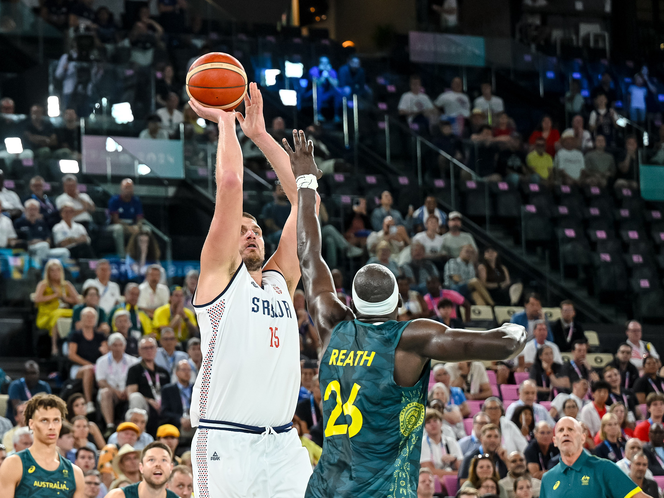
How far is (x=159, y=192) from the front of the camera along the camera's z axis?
16.4 meters

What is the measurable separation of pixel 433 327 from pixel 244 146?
1386cm

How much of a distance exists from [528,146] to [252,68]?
572 centimetres

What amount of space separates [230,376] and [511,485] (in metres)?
6.85

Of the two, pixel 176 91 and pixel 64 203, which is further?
pixel 176 91

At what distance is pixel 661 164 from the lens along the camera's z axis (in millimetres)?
20135

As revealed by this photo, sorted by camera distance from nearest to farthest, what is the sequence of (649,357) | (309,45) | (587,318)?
1. (649,357)
2. (587,318)
3. (309,45)

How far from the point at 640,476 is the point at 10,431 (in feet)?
22.9

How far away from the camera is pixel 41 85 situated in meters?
18.5

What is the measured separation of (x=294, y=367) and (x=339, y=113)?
15.0m

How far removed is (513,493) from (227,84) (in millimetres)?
7087

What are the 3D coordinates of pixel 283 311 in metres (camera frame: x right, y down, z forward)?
(-0.27, 0.34, 5.64)

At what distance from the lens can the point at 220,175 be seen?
5.47 m

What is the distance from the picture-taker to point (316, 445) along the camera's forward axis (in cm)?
1167

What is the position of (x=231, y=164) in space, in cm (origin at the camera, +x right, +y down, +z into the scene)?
(-54, -45, 550)

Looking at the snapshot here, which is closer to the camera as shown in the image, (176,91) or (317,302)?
(317,302)

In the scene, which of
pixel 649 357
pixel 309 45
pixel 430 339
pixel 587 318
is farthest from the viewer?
pixel 309 45

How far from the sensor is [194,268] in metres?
15.4

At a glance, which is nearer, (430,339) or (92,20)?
(430,339)

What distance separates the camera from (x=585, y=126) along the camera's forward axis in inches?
853

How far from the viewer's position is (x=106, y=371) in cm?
1254

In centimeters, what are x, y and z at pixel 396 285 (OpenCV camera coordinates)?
(31, 18, 499)

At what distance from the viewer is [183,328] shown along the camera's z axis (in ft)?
46.0
